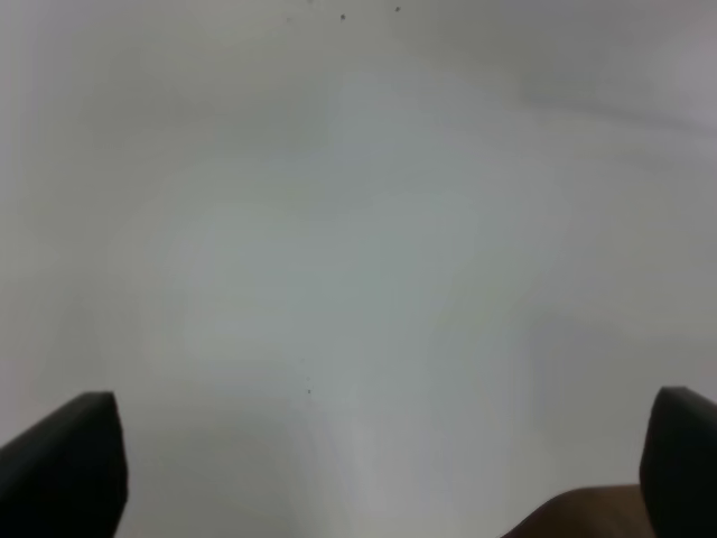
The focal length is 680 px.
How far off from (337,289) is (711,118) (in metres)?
0.179

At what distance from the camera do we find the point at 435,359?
0.308m

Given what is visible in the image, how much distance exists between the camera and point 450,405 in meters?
0.309

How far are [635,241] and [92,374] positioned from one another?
25.3 cm

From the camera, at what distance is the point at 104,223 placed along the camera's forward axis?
0.313 m

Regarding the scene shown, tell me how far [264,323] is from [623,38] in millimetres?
201

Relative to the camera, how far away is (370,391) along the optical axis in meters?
0.311

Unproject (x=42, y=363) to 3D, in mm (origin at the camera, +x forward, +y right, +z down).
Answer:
(319, -146, 46)

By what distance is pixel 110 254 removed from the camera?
1.031 ft

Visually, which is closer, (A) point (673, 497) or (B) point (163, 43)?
(A) point (673, 497)

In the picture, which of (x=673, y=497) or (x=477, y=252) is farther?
(x=477, y=252)

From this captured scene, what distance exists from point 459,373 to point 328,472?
74 mm

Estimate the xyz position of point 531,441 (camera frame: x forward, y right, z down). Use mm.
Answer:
(307, 78, 79)

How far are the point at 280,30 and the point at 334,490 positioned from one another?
0.206 meters

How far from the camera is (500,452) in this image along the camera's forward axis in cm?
30.7

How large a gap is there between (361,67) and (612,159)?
0.385ft

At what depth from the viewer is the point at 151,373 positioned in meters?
0.316

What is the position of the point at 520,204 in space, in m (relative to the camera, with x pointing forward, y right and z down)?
(0.303, 0.072, -0.027)

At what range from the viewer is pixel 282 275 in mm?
310

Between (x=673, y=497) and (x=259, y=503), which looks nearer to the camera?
(x=673, y=497)

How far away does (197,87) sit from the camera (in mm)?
308
